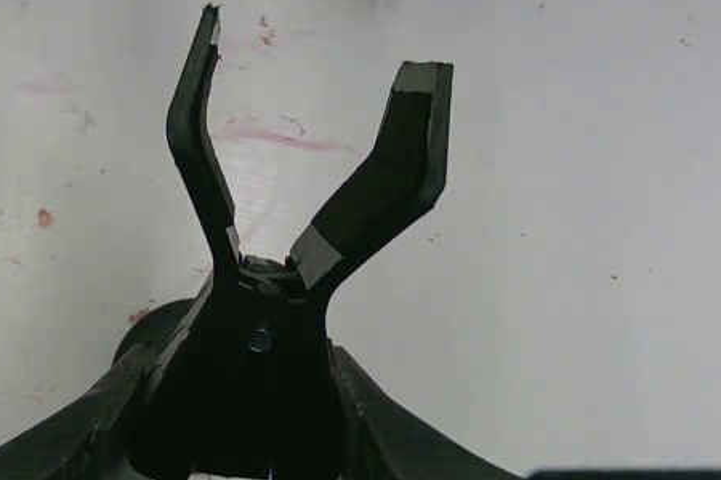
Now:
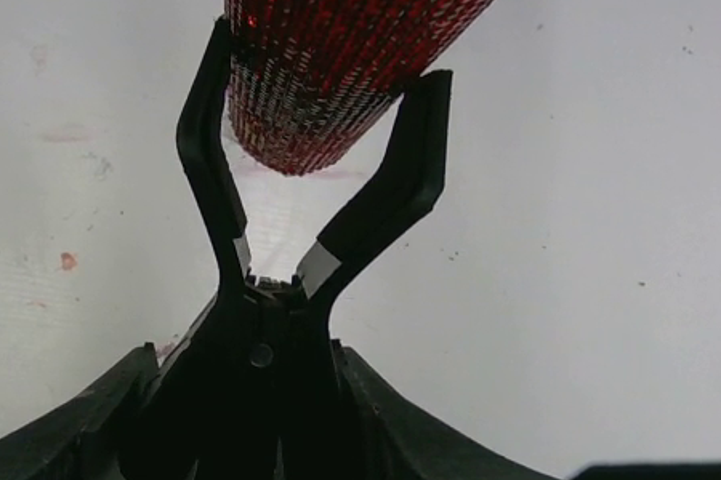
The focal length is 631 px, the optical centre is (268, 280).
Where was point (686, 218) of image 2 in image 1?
[663, 215]
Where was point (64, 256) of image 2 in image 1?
[41, 213]
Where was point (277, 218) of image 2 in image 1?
[261, 187]
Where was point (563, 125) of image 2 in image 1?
[553, 112]
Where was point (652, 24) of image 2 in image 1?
[653, 13]
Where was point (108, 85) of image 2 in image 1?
[94, 35]
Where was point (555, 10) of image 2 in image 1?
out of view
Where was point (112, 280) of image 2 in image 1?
[90, 241]
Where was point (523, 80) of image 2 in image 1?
[518, 62]
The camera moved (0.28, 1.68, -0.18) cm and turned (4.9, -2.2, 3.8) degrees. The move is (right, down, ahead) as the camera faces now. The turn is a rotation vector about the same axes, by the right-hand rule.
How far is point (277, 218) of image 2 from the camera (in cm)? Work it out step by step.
Match in image 1: (261, 187)
Lens distortion: small
With the camera's turn undone = (261, 187) rotated by (-4.9, 2.2, -3.8) degrees = (281, 241)
Disparity in y = 241 - 218 = 23 px
Pixels from centre = 241 - 280 = -39 px
Depth = (focal length * move down - pixels from centre * move ahead) / disparity = (631 * 1.68 - (-39) * (-0.18)) / 23 = (1060.08 - 7.02) / 23 = 1053.06 / 23 = 45.8 cm
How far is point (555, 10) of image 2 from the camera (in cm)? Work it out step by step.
Match in image 1: out of view, so can't triangulate
Depth: about 53.6 cm
